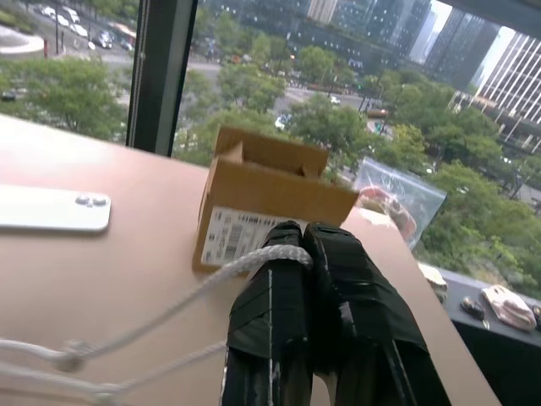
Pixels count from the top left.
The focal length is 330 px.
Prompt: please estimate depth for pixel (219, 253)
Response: 0.339 m

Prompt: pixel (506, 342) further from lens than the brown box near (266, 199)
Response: yes

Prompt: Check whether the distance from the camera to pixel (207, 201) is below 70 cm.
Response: yes

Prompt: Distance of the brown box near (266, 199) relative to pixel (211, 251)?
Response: 0.079 m

